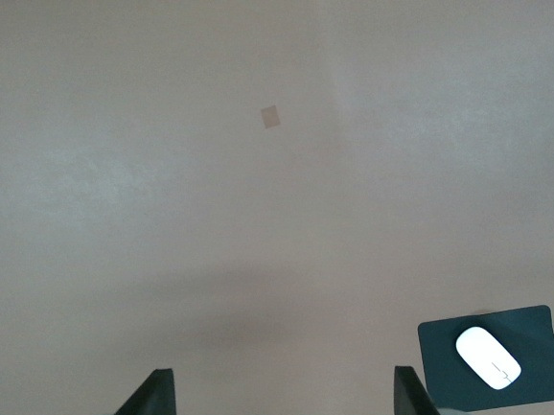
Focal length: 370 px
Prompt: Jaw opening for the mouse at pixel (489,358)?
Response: The mouse at pixel (489,358): about 5.7 cm.

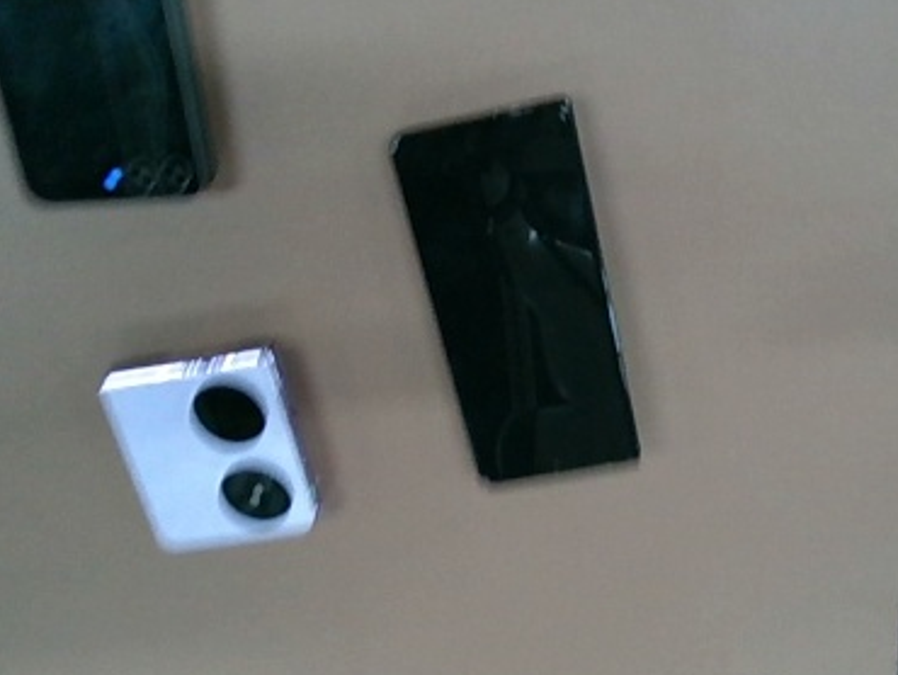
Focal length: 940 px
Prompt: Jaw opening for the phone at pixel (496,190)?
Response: The phone at pixel (496,190): about 7.0 cm.

